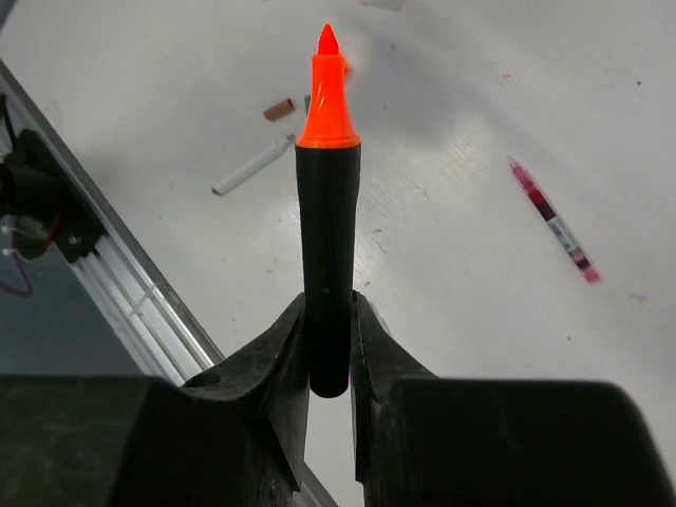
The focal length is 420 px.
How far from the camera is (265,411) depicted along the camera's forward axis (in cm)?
6.4

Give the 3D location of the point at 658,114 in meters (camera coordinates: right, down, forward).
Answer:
(0.244, -0.107, 0.320)

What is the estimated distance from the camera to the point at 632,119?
326 millimetres

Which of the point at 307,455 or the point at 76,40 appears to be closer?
the point at 307,455

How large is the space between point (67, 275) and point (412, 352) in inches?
18.49

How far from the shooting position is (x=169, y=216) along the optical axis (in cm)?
49.1

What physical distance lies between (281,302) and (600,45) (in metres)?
0.368

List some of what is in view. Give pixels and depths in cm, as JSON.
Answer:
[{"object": "black marker", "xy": [327, 243], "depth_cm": 10.9}]

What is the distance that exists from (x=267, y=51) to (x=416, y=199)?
22.9cm

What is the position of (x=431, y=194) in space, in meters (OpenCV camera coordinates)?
(0.079, -0.052, 0.383)

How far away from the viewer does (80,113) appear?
544mm

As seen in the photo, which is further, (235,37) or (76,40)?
(76,40)

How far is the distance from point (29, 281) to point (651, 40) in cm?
76.1

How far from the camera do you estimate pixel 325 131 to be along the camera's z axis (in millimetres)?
101

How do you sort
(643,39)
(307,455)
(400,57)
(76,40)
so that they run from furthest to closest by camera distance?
(76,40) → (307,455) → (400,57) → (643,39)

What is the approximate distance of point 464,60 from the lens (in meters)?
0.371

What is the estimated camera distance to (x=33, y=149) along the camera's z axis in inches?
21.89

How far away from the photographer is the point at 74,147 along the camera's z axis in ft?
1.800
